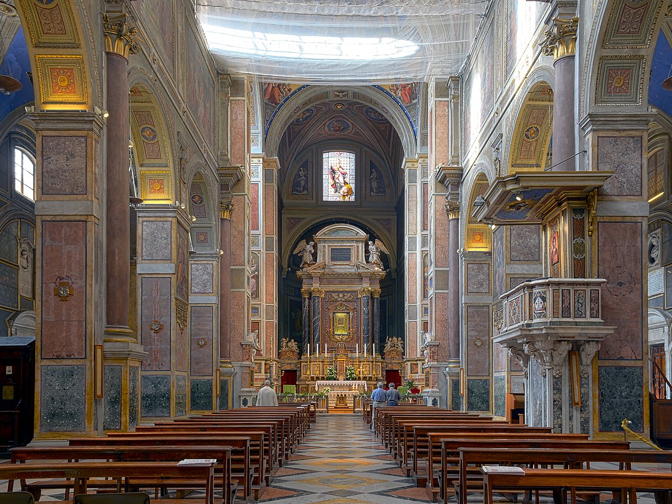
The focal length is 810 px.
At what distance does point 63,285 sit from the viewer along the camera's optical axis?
37.3 feet

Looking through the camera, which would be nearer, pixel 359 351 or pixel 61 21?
pixel 61 21

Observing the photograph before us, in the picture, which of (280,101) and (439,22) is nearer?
(439,22)

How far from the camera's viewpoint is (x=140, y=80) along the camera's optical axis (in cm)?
1454

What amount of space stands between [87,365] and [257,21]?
473 inches

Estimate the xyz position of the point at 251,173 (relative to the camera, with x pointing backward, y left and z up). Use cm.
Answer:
(-3412, 354, 329)

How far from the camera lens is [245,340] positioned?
1022 inches

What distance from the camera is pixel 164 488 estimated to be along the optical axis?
8.01 m

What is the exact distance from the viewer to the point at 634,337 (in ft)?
39.2

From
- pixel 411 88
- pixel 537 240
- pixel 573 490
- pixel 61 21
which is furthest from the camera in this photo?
pixel 411 88

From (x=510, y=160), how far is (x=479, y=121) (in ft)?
15.0

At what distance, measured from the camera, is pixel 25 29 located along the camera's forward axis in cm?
1145

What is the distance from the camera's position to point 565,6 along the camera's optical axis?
43.0 feet

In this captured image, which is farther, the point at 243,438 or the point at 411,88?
the point at 411,88

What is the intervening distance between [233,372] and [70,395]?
43.4ft

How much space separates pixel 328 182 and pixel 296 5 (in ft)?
86.4

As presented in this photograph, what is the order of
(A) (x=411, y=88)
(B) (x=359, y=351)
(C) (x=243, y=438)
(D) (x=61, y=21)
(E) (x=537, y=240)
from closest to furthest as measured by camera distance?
(C) (x=243, y=438) → (D) (x=61, y=21) → (E) (x=537, y=240) → (A) (x=411, y=88) → (B) (x=359, y=351)

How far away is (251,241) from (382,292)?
531 inches

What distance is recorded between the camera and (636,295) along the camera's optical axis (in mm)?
12001

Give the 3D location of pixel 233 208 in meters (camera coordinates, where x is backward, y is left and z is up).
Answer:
(-25.30, 3.20, 1.35)

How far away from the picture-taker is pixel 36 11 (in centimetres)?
1125

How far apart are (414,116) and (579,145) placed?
22143 millimetres

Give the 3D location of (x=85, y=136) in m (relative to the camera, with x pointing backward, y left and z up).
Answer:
(-11.65, 3.58, 1.65)
